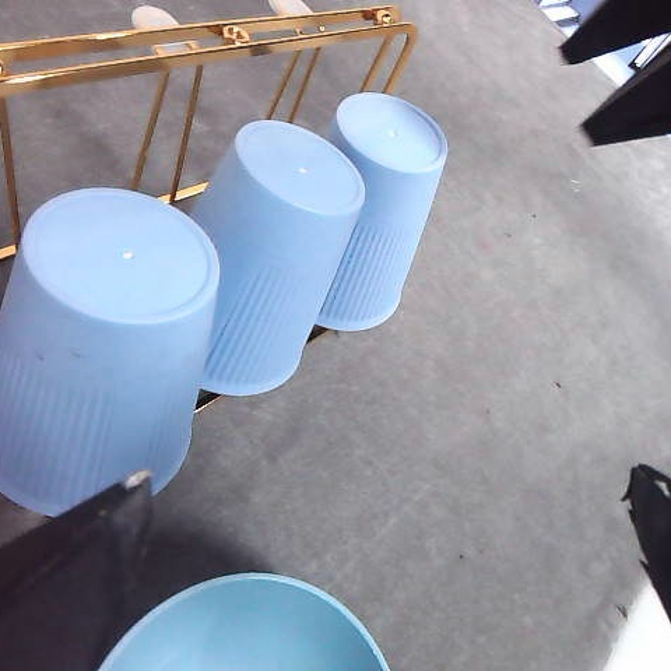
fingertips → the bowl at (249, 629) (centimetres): 19
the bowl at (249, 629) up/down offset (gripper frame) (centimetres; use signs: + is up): -14
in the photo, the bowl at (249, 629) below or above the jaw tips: below
